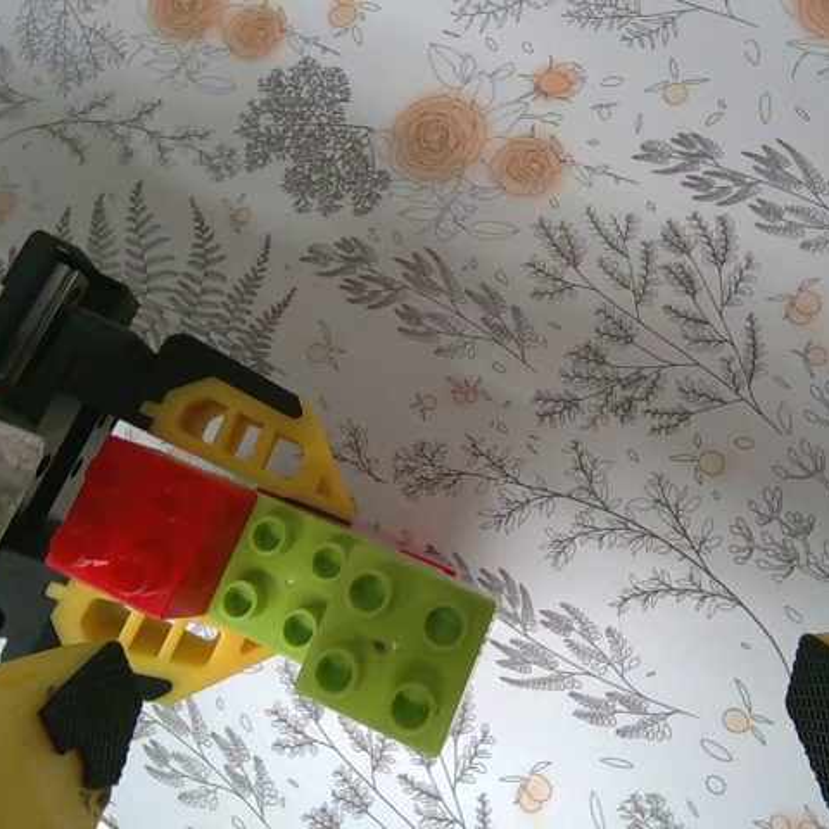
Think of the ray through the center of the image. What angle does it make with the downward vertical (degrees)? 16
